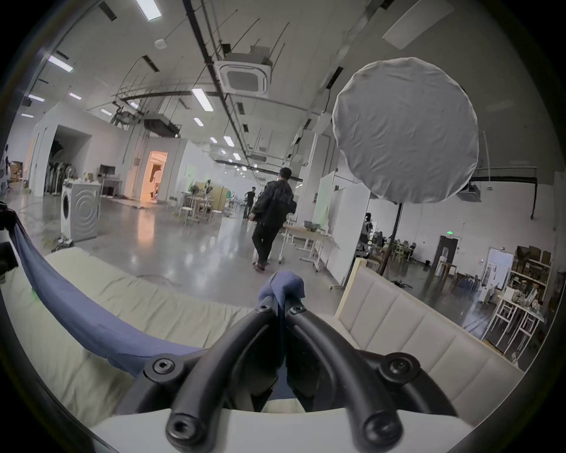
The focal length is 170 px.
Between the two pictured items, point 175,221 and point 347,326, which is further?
point 175,221

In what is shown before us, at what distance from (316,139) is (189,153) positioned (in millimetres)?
5325

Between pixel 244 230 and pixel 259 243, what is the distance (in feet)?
9.85

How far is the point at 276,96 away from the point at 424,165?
6.18m

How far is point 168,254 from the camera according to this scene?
2.23m

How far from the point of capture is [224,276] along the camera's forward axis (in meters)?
2.11

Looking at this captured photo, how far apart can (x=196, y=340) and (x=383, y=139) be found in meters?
1.26

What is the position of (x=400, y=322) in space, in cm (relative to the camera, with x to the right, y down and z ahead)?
(45.7, 37.3, 47.5)

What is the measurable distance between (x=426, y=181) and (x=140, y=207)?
22.454 ft

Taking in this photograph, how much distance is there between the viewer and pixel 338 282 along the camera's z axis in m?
2.60

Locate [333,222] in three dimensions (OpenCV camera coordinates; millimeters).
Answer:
(1108, -83, 3580)

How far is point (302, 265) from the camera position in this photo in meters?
3.41

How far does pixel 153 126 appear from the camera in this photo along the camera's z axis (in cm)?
453.2

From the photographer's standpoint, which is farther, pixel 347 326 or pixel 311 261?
pixel 311 261

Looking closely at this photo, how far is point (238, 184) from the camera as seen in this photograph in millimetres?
7110

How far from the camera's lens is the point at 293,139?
7.33 m

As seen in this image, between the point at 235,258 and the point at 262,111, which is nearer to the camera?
the point at 235,258

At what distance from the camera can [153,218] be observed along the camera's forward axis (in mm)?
3826

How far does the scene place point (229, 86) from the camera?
8.258ft

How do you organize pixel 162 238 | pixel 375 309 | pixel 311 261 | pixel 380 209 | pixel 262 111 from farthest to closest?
pixel 380 209 > pixel 262 111 > pixel 311 261 > pixel 162 238 > pixel 375 309

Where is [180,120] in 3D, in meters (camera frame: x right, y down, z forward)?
(-4.437, -4.555, 5.367)

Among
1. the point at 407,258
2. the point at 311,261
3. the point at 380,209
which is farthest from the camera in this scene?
the point at 380,209

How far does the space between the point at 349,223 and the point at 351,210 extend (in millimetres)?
246
